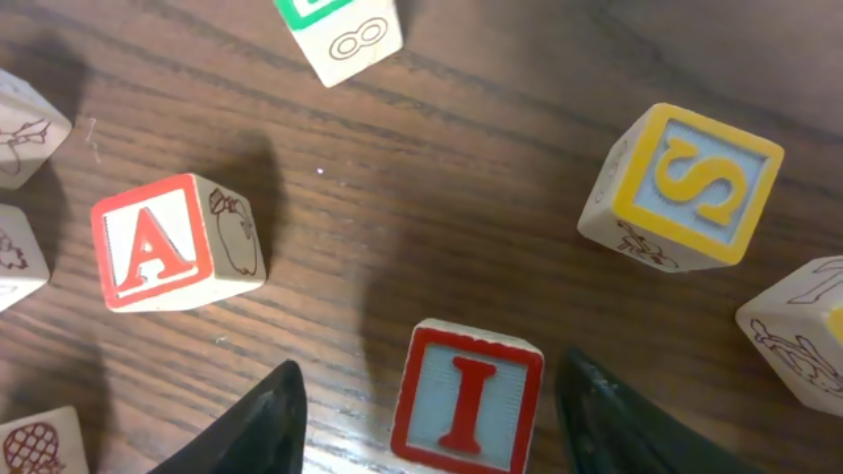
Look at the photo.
For the tool tip to get to the cube seen at (x=150, y=242), move it 0.066 metres to the left, 0.025 metres up and 0.023 metres forward.
